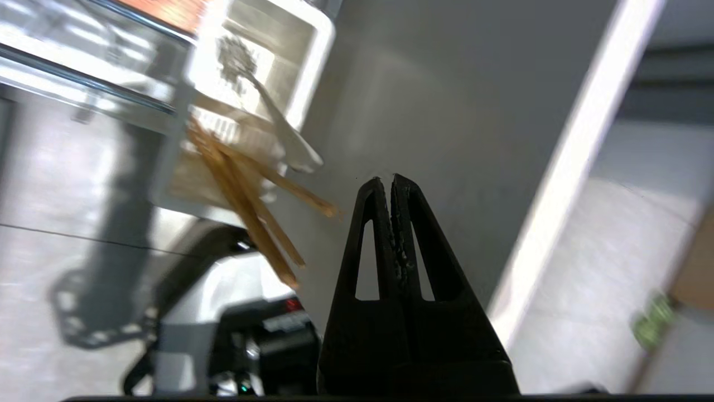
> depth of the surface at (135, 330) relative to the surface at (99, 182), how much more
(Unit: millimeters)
166 mm
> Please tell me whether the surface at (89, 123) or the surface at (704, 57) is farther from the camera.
the surface at (89, 123)
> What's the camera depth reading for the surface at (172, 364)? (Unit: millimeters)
681 mm
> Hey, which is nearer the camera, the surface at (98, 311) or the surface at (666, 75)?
the surface at (666, 75)
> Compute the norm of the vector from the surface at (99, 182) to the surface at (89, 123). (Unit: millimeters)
113 mm
